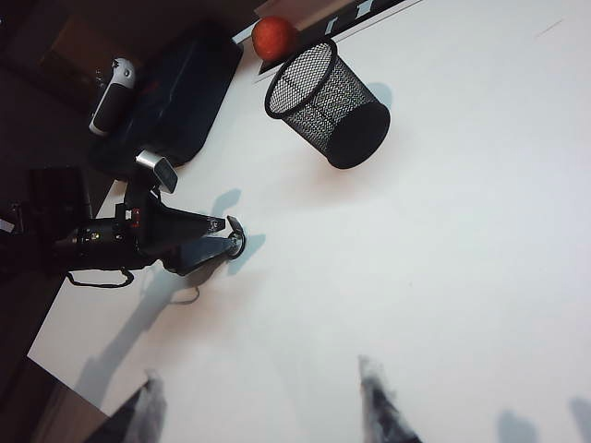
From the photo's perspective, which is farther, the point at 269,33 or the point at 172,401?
the point at 269,33

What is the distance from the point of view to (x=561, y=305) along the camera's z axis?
0.250 m

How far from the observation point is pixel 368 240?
37.9 cm

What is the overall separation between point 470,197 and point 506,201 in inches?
1.10

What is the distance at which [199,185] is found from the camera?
69.0 cm

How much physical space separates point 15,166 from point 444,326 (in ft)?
9.916

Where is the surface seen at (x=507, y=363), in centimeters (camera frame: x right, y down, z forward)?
(12.5, 8.7, 25.6)

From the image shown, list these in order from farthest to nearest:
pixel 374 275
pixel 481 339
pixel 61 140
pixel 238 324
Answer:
pixel 61 140, pixel 238 324, pixel 374 275, pixel 481 339

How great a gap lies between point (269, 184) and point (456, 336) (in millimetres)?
321

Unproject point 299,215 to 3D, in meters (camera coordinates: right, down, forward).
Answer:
(-0.001, -0.005, 0.467)

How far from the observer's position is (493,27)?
1.294 feet

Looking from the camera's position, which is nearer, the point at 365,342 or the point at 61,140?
the point at 365,342

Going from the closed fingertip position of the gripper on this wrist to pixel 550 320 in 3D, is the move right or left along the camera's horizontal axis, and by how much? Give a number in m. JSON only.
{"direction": "right", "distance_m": 0.157}

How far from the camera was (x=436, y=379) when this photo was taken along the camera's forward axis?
28.1 centimetres

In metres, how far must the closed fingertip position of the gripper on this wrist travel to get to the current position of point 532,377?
0.212

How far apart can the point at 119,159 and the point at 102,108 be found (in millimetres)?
105

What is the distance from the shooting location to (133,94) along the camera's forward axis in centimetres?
87.4

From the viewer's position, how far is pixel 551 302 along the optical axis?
25.5 centimetres

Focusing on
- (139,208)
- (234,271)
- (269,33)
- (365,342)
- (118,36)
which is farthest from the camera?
(118,36)

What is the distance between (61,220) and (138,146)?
0.346 meters

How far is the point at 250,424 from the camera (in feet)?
1.234

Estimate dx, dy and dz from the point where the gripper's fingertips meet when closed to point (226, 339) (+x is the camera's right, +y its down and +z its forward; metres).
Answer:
(-0.071, 0.092, 0.360)

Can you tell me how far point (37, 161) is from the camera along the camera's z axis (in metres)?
2.720

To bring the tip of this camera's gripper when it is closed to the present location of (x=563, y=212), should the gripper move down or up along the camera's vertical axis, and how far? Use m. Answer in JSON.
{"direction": "up", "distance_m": 0.042}

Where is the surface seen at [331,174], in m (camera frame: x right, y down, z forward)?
(0.033, -0.050, 0.461)

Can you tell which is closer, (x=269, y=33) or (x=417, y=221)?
(x=417, y=221)

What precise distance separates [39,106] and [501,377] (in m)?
3.186
